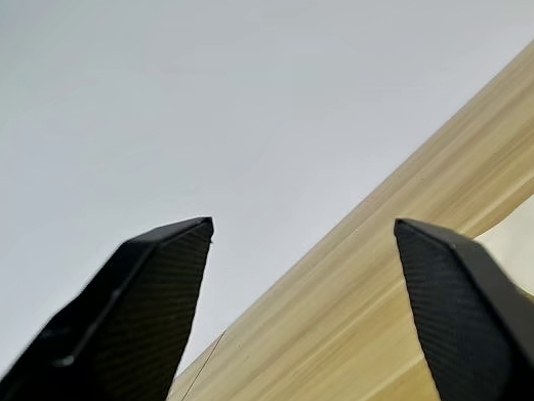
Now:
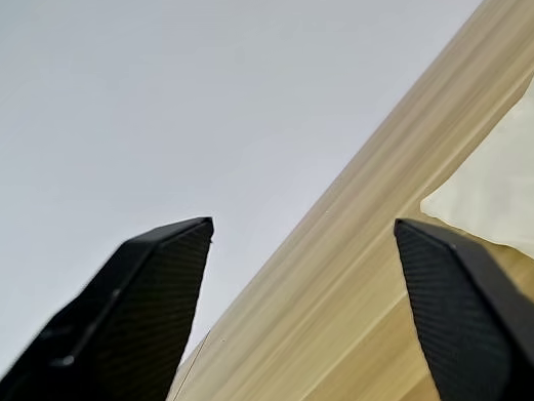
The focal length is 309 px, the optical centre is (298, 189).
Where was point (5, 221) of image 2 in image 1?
[47, 202]
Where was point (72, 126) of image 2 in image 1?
[119, 120]
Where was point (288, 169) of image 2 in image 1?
[320, 183]
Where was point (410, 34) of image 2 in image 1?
[463, 58]
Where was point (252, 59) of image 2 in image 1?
[298, 71]
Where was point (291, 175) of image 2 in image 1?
[323, 189]
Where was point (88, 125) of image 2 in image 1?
[134, 121]
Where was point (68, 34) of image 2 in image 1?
[125, 32]
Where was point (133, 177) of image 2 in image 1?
[170, 175]
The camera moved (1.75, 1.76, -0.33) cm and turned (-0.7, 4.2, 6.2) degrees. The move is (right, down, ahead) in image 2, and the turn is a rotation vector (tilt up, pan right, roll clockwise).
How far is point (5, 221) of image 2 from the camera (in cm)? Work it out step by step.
Same point in image 1: (47, 202)
Lens distortion: small
Corrected for the turn = (47, 202) rotated by (0.7, -4.2, -6.2) degrees = (10, 229)
Disparity in y = 229 - 221 = 8 px, too small to triangulate
Estimated depth ~ 62.2 cm
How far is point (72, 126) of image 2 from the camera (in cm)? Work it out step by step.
Same point in image 1: (119, 120)
Lens distortion: small
Corrected for the turn = (119, 120) rotated by (0.7, -4.2, -6.2) degrees = (80, 135)
Disparity in y = 135 - 126 = 9 px, too small to triangulate
Estimated depth ~ 58.6 cm
